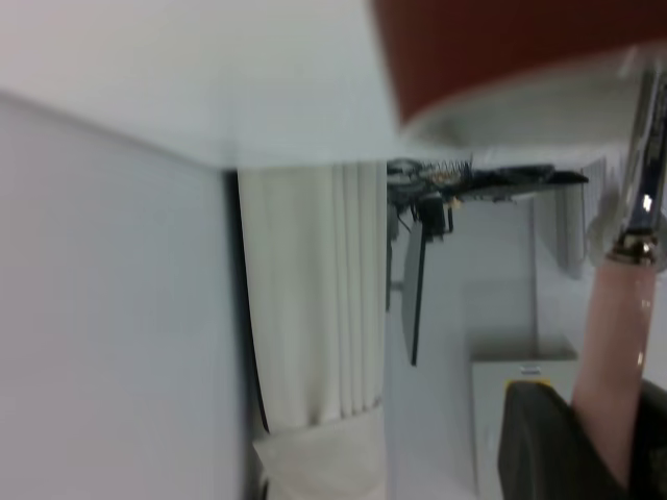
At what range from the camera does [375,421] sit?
854mm

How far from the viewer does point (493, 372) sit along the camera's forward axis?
3.42 m

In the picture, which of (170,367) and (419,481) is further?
(419,481)

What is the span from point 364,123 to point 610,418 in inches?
16.36

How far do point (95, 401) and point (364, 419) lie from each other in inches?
18.01

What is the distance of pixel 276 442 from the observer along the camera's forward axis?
31.92 inches

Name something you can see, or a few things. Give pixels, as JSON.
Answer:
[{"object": "pink spoon handle", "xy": [615, 345]}, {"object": "red cup", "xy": [500, 53]}]

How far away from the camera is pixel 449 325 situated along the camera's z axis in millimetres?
3485

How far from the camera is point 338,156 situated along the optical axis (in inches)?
26.54

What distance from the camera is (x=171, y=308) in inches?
23.47

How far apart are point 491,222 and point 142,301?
3091mm

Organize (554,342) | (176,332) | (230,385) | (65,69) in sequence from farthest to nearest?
(554,342)
(230,385)
(176,332)
(65,69)

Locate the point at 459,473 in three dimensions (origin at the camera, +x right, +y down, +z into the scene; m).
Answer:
(0.707, 1.179, 3.445)

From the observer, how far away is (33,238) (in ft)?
1.26

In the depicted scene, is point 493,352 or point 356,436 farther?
point 493,352

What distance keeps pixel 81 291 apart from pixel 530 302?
323.0 centimetres

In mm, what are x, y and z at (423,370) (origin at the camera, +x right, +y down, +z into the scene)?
(529, 637, 3511)

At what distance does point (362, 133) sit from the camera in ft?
1.82
